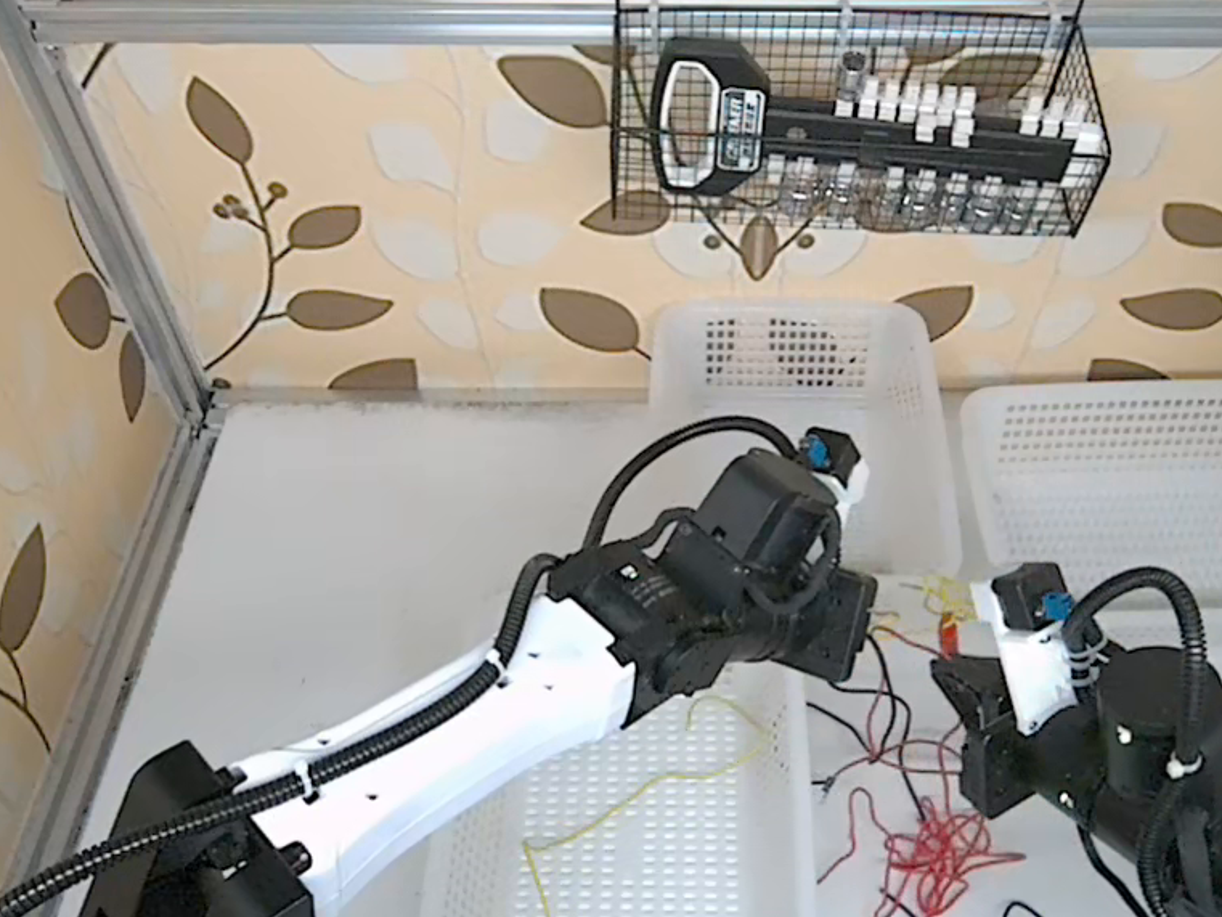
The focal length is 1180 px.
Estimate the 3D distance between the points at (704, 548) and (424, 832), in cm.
20.4
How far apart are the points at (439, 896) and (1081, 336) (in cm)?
82.2
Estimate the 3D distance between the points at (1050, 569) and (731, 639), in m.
0.184
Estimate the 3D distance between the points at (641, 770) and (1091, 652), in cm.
43.4
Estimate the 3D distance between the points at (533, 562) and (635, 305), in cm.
64.0
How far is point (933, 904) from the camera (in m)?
0.882
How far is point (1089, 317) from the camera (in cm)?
118.4
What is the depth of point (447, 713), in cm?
49.9
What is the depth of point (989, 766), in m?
0.662
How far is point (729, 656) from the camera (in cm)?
61.1
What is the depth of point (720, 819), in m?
0.932
